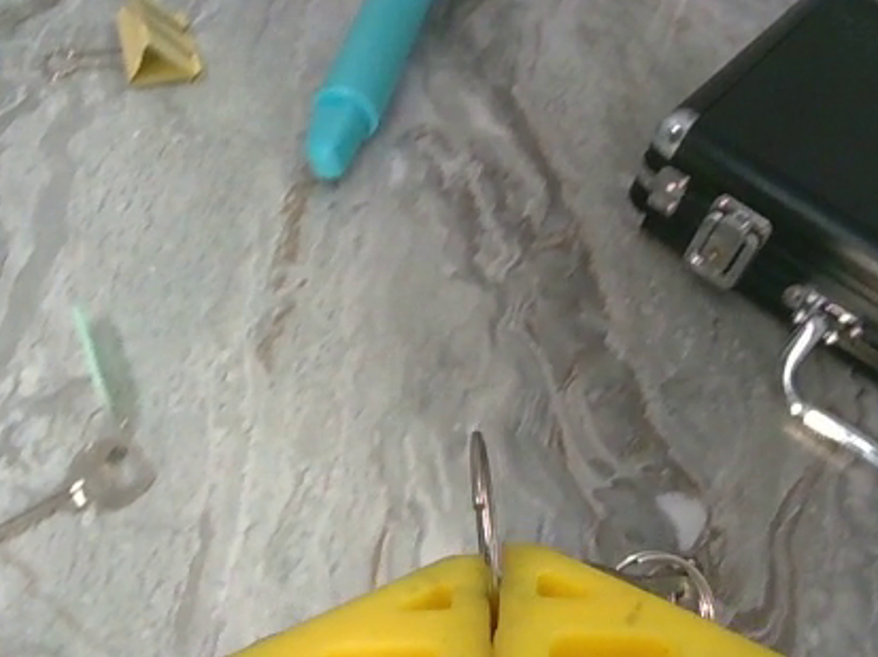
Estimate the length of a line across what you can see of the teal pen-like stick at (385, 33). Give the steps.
Real span ≈ 3.3 cm
Edge pixels: (353, 19), (413, 46)
Span in pixels = √((413 - 353)² + (46 - 19)²) = 66 px
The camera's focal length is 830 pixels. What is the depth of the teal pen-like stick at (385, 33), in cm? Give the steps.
Distance = focal length × real span / span in pixels = 830 × 3.3 / 66 = 41.5 cm
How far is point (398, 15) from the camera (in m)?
0.43
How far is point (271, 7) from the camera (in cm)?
46.1
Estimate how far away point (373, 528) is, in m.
0.28
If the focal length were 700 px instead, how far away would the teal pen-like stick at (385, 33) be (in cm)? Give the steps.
Distance = focal length × real span / span in pixels = 700 × 3.3 / 66 = 35.0 cm
